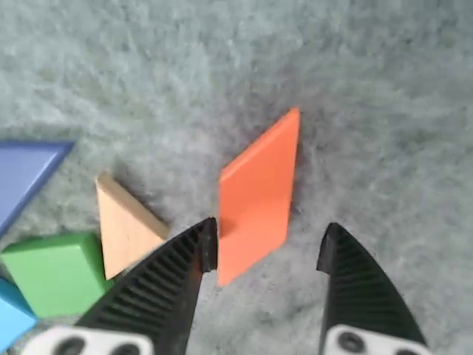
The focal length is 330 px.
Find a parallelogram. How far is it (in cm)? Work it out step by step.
Pixel: (259, 200)
Edges: (219, 192), (291, 200)
Size in pixels = √((291 - 219)² + (200 - 192)²) = 72 px
Physical size ≈ 2.6 cm
Distance from the camera = focal length × physical size / size in pixels = 330 × 2.6 / 72 = 11.9 cm
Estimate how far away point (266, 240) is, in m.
0.128
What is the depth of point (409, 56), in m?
0.107
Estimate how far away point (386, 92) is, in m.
0.112
